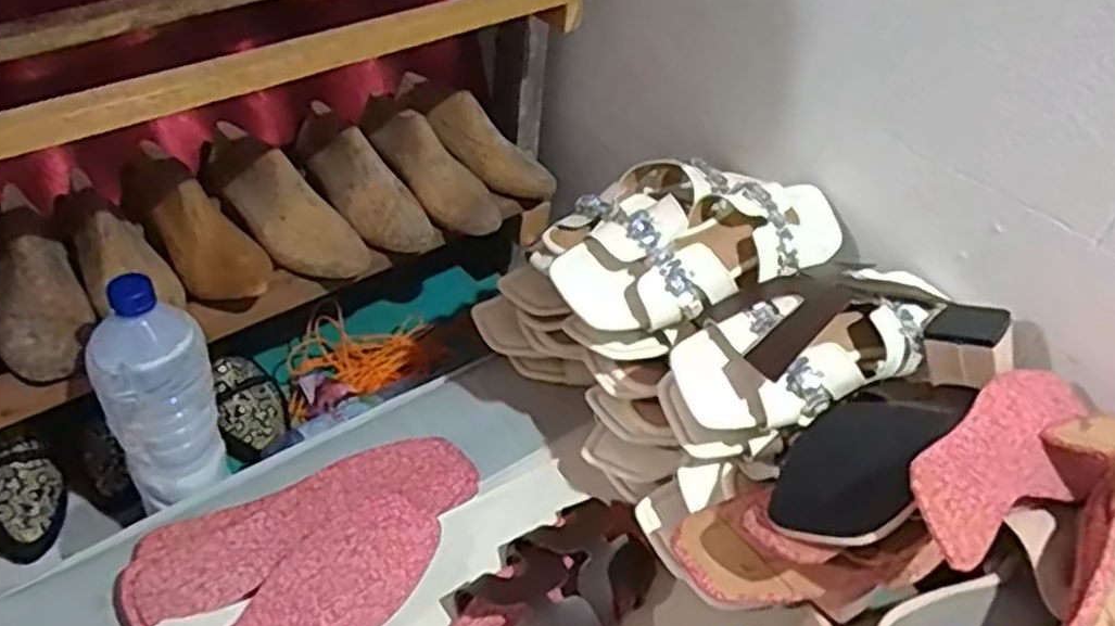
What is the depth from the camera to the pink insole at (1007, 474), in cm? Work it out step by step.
Edge pixels: (922, 515), (1085, 403)
True span parallel to the image plane ≈ 12.0 cm
Span in the image = √((1085 − 922)² + (515 − 403)²) = 198 px
Focal length ≈ 810 px
Depth = focal length × true span / span in the image = 810 × 12.0 / 198 = 49.1 cm
